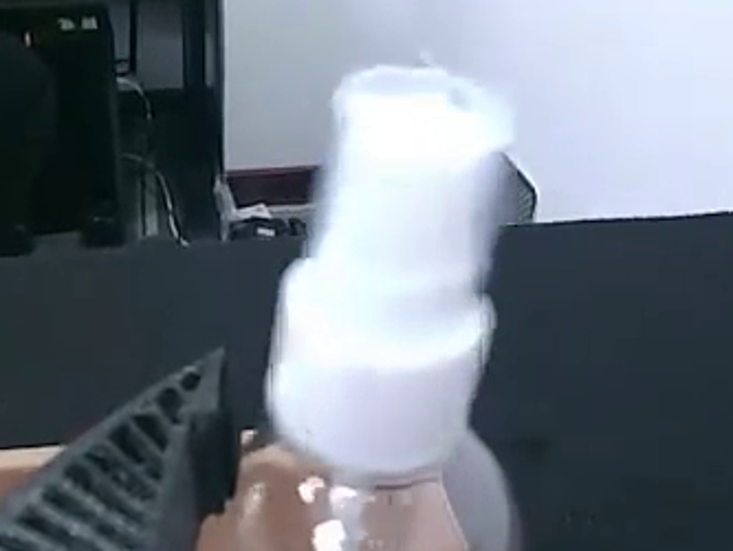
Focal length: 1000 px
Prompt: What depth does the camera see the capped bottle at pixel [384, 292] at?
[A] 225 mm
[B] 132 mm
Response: B

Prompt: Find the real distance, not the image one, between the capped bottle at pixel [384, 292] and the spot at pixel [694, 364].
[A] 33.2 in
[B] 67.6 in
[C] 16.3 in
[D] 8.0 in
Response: D

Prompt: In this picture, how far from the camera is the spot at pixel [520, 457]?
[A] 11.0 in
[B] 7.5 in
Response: A

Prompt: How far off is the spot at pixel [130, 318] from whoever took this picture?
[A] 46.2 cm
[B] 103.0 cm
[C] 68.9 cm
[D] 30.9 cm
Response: D

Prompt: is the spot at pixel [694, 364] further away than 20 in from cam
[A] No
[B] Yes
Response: A

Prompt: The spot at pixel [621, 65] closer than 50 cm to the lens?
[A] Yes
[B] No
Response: B

